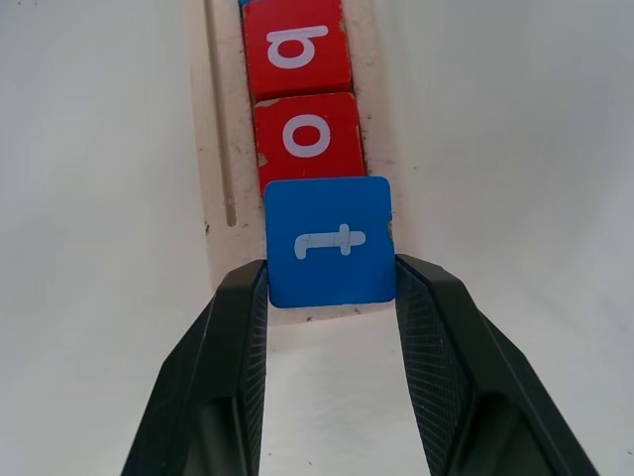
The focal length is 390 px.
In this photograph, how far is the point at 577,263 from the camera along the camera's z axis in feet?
0.432

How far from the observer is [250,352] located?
66mm

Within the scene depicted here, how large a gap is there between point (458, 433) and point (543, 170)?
0.109 metres

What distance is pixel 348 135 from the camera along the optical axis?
0.113 metres

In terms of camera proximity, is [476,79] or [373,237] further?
[476,79]

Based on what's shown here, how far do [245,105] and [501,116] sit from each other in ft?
0.298

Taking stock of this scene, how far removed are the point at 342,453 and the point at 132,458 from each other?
0.087 metres

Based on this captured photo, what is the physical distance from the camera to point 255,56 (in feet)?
0.385

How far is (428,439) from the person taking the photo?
0.075 metres

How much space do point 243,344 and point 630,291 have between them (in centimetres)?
13.5

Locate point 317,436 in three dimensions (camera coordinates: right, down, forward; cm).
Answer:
(0.2, 6.4, 12.6)

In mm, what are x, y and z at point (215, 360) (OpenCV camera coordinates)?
(-16, 20, 63)

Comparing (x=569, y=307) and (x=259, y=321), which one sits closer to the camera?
(x=259, y=321)

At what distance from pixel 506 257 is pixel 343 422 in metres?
0.078

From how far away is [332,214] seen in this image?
96 millimetres

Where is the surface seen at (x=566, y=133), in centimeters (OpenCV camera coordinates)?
(9.1, -3.7, 13.8)

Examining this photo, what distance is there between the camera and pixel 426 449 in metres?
0.077

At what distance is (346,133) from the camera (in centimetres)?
11.3

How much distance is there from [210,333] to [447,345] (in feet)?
0.132

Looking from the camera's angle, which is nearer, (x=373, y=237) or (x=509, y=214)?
(x=373, y=237)

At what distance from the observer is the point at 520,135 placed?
13.8cm
